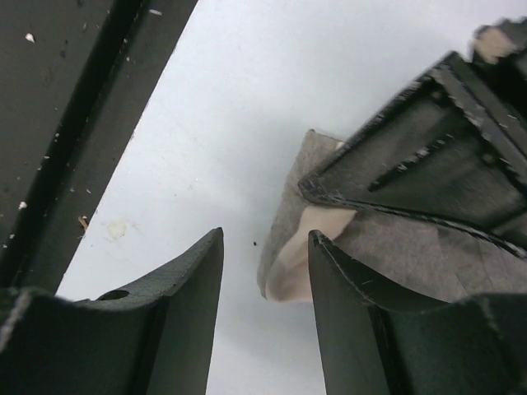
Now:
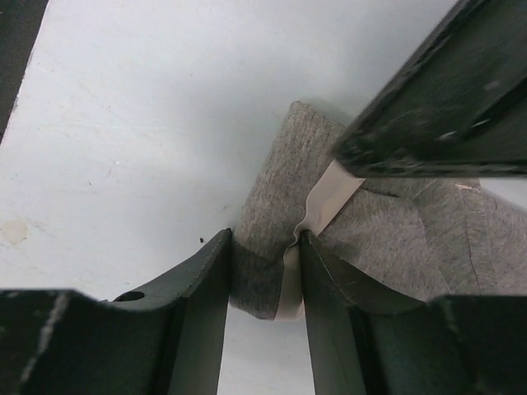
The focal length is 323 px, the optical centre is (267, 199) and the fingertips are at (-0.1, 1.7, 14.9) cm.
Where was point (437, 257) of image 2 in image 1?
[453, 264]
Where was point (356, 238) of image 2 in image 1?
[381, 245]
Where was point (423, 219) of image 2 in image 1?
[437, 227]
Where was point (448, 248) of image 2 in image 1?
[462, 256]
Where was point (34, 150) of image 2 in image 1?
[140, 168]
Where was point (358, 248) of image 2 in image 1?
[383, 254]
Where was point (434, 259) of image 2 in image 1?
[450, 265]
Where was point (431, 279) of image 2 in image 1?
[448, 282]
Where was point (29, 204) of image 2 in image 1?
[130, 208]
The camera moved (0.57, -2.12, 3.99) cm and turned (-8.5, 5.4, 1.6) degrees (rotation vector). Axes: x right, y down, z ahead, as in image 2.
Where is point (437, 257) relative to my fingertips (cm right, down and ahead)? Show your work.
Same point in image 1: (453, 264)
Lens distortion: small
With the camera's turn undone = (453, 264) rotated by (8.5, -5.4, -1.6) degrees = (413, 209)
Shift in y = 209 − 257 = -48 px
Pixels from centre = 209 − 199 = 10 px
Depth = (focal length × move down − pixels from centre × move ahead) ÷ shift = (323 × (-2.12) − 10 × 3.99) ÷ (-48) = (-684.76 − 39.9) ÷ (-48) = -724.66 ÷ (-48) = 15.1 cm
Right of the camera = (x − centre x) × depth ÷ focal length = (437 − 267) × 15.1 ÷ 323 = 7.9 cm
Down from the camera = (y − centre y) × depth ÷ focal length = (257 − 199) × 15.1 ÷ 323 = 2.7 cm
From the fingertips = (right, down, depth) − fingertips = (7.9, 2.7, 15.1) − (-0.1, 1.7, 14.9) = (8.0, 1.0, 0.2) cm
If I closed now, would that point be between the fingertips? no
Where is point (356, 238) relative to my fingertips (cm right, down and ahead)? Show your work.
Same point in image 1: (381, 245)
Lens distortion: small
With the camera's turn undone = (381, 245) rotated by (8.5, -5.4, -1.6) degrees = (347, 193)
Shift in y = 193 − 238 = -45 px
Pixels from centre = 193 − 199 = -6 px
Depth = (focal length × move down − pixels from centre × move ahead) ÷ shift = (323 × (-2.12) − (-6) × 3.99) ÷ (-45) = (-684.76 − (-23.94)) ÷ (-45) = -660.82 ÷ (-45) = 14.7 cm
Right of the camera = (x − centre x) × depth ÷ focal length = (356 − 267) × 14.7 ÷ 323 = 4.1 cm
Down from the camera = (y − centre y) × depth ÷ focal length = (238 − 199) × 14.7 ÷ 323 = 1.8 cm
From the fingertips = (right, down, depth) − fingertips = (4.1, 1.8, 14.7) − (-0.1, 1.7, 14.9) = (4.2, 0.1, -0.2) cm
If I closed now, would that point be between the fingertips? maybe
